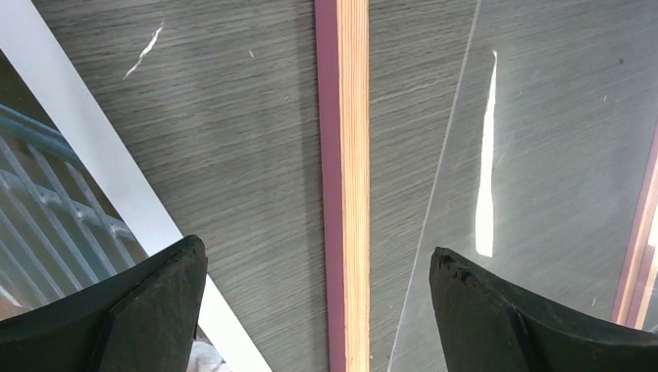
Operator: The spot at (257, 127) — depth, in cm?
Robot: 19.1 centimetres
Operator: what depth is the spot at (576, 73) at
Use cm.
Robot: 28.9 centimetres
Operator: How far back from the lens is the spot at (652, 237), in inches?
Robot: 16.0 inches
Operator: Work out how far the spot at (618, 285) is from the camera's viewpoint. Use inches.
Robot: 15.8 inches
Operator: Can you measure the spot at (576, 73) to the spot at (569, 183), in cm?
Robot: 8.2 centimetres
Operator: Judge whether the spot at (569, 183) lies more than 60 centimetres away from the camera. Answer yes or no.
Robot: no
